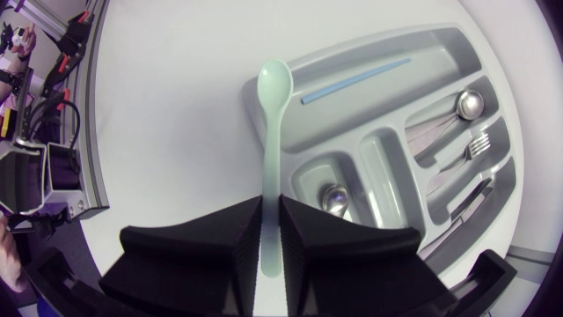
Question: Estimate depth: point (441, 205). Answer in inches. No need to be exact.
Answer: 7 in

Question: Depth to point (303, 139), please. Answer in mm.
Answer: 206 mm

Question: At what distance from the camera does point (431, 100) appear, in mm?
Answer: 155 mm

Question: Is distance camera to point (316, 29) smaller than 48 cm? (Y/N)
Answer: Y

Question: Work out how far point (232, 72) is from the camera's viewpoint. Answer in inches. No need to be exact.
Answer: 9 in

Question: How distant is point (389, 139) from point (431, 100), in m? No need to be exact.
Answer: 0.07 m

